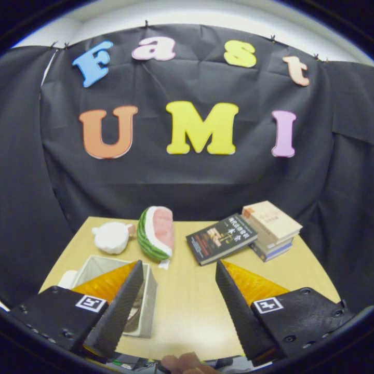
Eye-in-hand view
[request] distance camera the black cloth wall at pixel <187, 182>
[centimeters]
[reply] 89.8
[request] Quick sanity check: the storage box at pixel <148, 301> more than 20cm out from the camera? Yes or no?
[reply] Yes
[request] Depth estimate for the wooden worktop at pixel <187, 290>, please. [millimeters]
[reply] 458
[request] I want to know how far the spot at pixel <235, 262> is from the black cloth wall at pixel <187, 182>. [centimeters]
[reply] 52.3
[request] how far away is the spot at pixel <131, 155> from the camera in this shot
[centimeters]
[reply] 82.9
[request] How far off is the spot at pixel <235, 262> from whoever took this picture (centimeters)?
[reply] 58.9
